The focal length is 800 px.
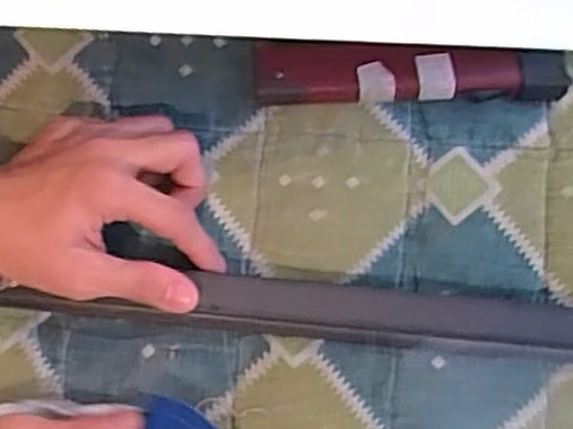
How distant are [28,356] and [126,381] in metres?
0.053

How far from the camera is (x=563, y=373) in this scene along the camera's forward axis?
40.7 cm

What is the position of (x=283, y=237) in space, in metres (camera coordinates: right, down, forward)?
(-0.002, 0.012, 0.424)

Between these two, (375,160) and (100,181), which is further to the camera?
(375,160)

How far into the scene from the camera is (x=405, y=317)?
15.99 inches

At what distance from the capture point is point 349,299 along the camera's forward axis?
40.6cm

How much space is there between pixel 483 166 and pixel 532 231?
43 mm

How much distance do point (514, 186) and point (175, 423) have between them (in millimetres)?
214

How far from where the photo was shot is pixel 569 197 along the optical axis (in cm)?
42.9

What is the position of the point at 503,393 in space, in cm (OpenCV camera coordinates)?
(10.9, 9.0, 40.5)

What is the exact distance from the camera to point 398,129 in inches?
17.18

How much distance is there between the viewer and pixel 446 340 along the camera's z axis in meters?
0.407

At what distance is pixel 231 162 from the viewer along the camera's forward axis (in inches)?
17.01

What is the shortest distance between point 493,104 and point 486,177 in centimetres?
4.3

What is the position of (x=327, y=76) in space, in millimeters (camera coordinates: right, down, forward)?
(21, -72, 419)

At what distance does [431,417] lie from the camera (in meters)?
0.402

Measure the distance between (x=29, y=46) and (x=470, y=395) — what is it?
0.984 ft

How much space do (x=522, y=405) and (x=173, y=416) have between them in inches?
6.84

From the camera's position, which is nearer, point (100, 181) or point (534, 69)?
point (100, 181)

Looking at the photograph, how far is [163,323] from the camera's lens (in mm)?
410
